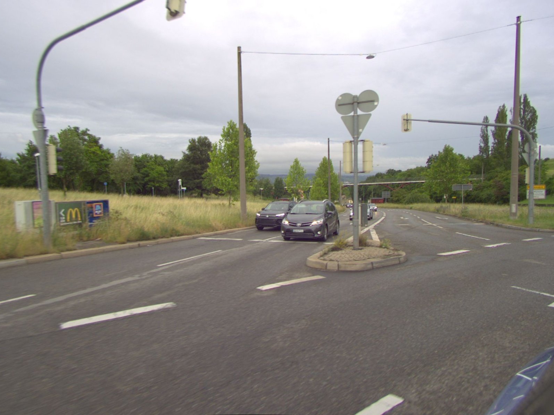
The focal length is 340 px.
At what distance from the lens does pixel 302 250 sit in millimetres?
10660

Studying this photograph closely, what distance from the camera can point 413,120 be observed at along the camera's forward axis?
20.1m

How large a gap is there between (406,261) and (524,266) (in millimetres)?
2484

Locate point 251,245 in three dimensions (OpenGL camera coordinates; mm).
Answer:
(-898, -1265, -11969)

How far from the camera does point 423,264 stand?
27.4 ft

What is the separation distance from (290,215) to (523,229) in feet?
40.1

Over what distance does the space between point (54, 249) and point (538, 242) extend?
1583 centimetres

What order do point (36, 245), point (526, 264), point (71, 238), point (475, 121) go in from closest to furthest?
point (526, 264)
point (36, 245)
point (71, 238)
point (475, 121)

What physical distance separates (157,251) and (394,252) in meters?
6.81

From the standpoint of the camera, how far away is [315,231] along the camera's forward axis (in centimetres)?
1326

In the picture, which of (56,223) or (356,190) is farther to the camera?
(56,223)

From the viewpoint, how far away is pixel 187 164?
76162 mm

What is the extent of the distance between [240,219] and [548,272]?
50.8 feet

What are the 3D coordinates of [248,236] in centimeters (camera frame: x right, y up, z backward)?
(-127, -122, -1497)

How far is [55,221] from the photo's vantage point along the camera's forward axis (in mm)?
11898

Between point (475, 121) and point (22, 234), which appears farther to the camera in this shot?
point (475, 121)

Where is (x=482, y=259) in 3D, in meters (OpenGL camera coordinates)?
(5.16, -1.27, -9.14)

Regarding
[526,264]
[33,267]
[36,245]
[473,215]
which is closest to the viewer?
[33,267]

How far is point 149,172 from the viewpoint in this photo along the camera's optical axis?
248 ft

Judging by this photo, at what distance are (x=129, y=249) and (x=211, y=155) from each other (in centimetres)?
1939

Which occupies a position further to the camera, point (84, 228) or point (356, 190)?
point (84, 228)

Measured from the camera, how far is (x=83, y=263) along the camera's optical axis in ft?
27.0

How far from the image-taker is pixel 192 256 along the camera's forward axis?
30.6 ft
